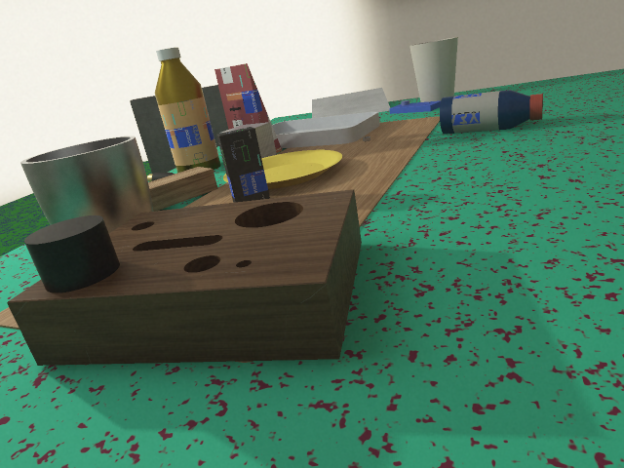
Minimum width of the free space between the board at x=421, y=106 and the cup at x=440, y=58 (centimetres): 2 centimetres
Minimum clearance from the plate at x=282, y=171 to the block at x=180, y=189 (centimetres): 1 centimetre
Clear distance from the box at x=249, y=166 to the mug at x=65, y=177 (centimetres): 7 centimetres
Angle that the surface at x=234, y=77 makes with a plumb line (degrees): 0°
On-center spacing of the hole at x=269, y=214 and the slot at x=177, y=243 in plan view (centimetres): 6 centimetres
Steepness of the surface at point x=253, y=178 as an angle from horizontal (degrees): 90°
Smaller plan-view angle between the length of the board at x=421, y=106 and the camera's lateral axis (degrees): 40°
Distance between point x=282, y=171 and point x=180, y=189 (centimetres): 12 centimetres
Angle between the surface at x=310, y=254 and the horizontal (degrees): 0°
